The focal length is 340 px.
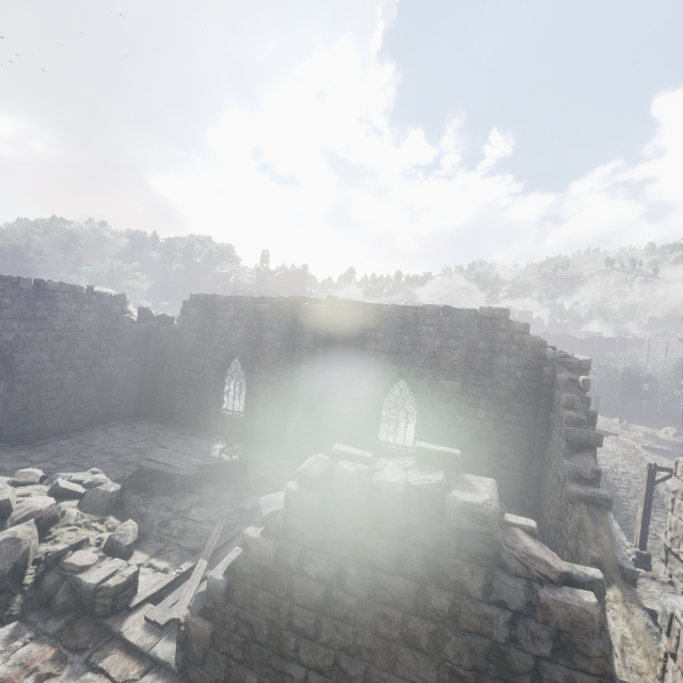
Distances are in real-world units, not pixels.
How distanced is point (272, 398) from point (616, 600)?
13.0 metres

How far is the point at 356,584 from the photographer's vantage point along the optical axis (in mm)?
4375

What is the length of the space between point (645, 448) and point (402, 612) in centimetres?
4425

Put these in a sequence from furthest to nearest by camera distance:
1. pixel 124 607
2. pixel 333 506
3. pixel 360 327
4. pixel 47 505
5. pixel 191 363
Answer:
pixel 191 363, pixel 360 327, pixel 47 505, pixel 124 607, pixel 333 506

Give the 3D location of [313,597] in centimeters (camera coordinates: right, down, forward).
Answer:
(-38, 344, 460)

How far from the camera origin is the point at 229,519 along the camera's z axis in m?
9.79

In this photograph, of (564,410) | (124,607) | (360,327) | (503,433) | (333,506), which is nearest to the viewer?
(333,506)

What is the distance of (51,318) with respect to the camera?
14.2m

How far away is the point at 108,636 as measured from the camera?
598 centimetres

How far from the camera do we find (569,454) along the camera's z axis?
29.8ft

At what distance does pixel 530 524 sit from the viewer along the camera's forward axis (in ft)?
13.5

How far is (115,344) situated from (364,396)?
41.1ft

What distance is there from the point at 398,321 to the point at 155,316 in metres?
13.1

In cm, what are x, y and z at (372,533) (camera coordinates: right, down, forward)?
(40, 241, 430)

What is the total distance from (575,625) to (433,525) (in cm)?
161

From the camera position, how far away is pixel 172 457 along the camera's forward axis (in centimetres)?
1214

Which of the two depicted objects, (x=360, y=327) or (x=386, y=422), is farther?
(x=386, y=422)

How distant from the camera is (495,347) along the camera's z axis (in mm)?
12578

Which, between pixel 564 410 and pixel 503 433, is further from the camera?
pixel 503 433

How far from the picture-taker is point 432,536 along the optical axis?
159 inches

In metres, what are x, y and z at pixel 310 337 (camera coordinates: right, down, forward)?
(-1.35, -0.16, 14.62)

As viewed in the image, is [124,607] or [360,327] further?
[360,327]

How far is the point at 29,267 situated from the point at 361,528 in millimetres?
84824
